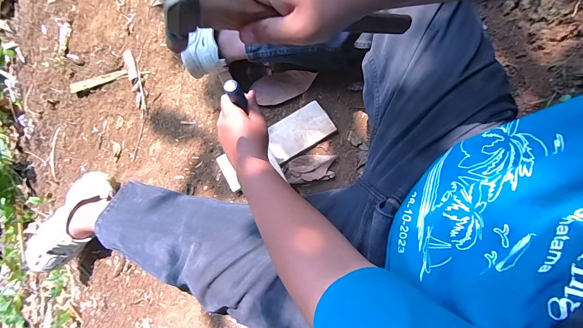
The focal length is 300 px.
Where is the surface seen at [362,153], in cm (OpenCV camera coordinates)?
(15.7, -2.3, 67.0)

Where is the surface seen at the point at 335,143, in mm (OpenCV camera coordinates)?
(101, -47, 689)

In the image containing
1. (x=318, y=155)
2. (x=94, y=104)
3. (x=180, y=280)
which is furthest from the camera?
(x=94, y=104)

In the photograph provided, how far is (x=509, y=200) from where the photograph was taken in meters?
0.234

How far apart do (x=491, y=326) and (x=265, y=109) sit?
602 mm

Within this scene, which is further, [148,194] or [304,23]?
[148,194]

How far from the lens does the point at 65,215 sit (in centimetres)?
74.0

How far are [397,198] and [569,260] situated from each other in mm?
211

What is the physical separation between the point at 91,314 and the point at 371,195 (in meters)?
0.905

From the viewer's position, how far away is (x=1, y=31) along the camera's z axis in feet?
4.080

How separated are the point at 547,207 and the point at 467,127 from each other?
0.229 m

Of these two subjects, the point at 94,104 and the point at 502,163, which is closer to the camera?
the point at 502,163

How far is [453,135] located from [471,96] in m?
0.071

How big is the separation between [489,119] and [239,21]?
1.191 feet

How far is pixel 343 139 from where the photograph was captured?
687mm

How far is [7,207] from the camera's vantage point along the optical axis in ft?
5.531

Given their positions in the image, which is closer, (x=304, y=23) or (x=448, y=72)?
(x=304, y=23)

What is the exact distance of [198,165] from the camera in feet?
2.420

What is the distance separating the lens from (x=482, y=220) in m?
0.255

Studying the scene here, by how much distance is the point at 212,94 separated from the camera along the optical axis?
74.9cm

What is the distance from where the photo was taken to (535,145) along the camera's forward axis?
252mm

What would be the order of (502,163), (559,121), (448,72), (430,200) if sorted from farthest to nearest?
(448,72), (430,200), (502,163), (559,121)

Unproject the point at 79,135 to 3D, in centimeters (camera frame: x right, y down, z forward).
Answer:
(-62.0, -8.4, 88.5)
